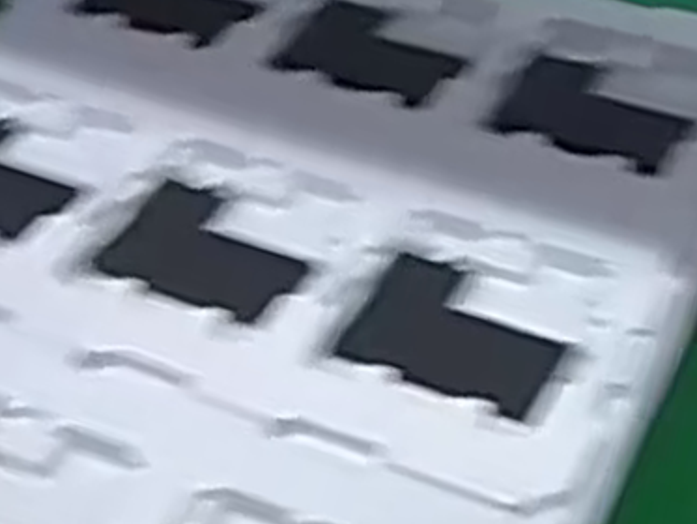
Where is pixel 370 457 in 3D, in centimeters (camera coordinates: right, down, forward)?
(0.7, 6.0, 46.5)

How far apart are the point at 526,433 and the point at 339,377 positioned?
65mm

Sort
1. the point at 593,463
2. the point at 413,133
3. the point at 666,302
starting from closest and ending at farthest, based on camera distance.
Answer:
the point at 593,463 < the point at 666,302 < the point at 413,133

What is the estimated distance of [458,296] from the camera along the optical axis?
528mm

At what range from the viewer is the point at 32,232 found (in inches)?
21.91

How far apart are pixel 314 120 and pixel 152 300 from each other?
116 mm

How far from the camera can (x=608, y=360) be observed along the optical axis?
1.644 feet

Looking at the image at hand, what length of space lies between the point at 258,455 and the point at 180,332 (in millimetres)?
74

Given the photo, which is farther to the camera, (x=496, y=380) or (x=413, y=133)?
(x=413, y=133)

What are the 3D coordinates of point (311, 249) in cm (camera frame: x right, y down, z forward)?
(-1.4, -0.4, 54.8)

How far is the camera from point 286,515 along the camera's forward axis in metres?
0.435

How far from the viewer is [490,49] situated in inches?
25.19

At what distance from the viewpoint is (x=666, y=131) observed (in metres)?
0.589

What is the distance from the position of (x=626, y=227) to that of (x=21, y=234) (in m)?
0.222

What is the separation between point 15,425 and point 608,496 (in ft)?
0.617

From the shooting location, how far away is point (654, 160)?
57.5 cm

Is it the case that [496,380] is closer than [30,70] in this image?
Yes

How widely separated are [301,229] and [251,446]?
0.119 metres

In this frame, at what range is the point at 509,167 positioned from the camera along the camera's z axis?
0.582 m

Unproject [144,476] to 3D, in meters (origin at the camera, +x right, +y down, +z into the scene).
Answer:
(-0.059, 0.062, 0.442)

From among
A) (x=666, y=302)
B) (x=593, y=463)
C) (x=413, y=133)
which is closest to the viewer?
(x=593, y=463)

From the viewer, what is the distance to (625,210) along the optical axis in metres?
0.558

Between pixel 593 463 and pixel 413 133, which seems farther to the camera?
pixel 413 133
